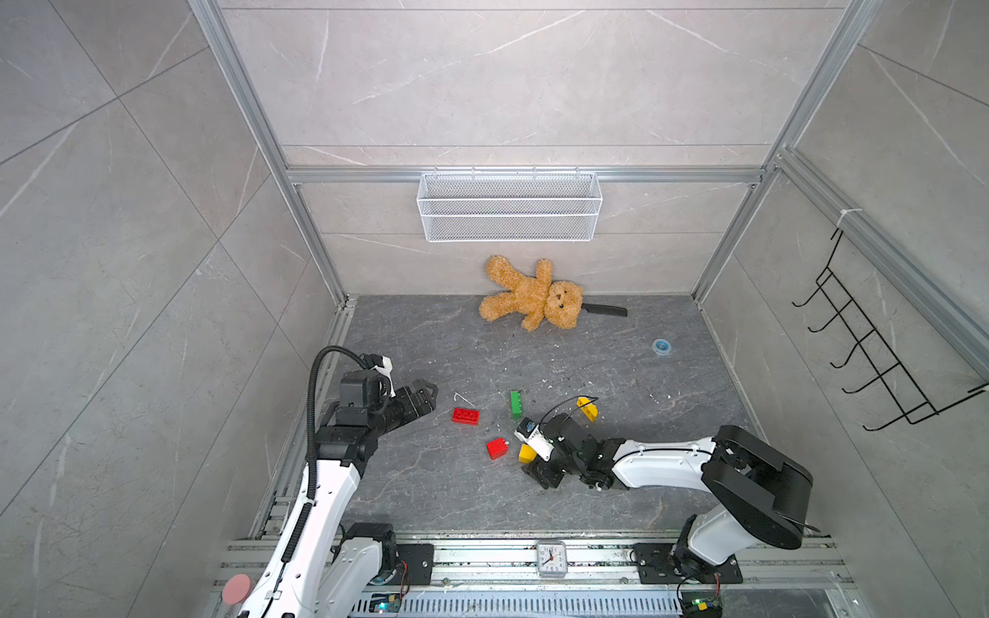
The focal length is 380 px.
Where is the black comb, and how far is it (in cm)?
(608, 310), 119.6 cm
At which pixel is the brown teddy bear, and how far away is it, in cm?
(538, 297), 113.4 cm
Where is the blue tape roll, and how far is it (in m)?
(661, 347), 1.103 m
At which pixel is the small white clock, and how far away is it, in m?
(552, 557), 0.747 m
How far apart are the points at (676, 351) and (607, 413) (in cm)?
30.7
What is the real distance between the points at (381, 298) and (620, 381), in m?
0.79
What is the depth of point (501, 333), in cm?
113.5
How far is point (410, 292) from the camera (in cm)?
126.0
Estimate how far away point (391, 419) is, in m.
0.66
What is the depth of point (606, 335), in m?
1.14
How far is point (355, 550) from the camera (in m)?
0.61
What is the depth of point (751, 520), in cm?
46.1
